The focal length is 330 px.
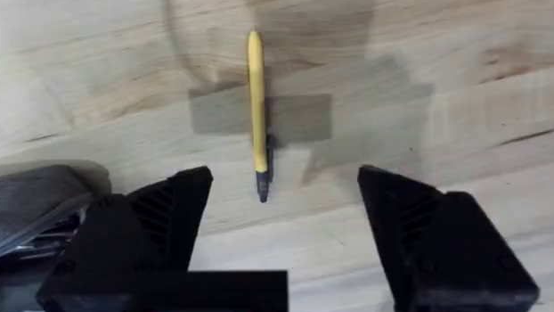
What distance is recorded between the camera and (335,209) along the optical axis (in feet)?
1.01

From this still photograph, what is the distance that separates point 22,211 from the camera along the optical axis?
0.23 meters

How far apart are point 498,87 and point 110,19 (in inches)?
11.53

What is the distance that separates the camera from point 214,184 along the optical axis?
0.961ft

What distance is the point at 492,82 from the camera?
0.817 ft

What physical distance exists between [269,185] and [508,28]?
220 millimetres

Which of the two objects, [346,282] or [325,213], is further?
[346,282]

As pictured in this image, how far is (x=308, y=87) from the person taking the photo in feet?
0.82

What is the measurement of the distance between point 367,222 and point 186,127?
18.9cm

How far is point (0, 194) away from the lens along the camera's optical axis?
25.0 centimetres

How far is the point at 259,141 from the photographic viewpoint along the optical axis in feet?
0.86

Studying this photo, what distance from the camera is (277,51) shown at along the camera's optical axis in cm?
23.8

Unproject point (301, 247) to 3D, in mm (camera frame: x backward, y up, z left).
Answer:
(-330, -92, -25)

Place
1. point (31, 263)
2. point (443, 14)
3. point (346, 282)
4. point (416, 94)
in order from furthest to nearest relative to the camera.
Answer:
point (346, 282), point (31, 263), point (416, 94), point (443, 14)

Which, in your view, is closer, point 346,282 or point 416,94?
point 416,94

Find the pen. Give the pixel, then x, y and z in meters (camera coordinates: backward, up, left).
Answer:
(256, 113), at (-0.253, 0.033, 0.015)

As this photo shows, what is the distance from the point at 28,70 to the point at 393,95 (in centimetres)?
27.7

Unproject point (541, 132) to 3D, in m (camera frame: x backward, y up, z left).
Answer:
(-0.269, 0.020, -0.222)
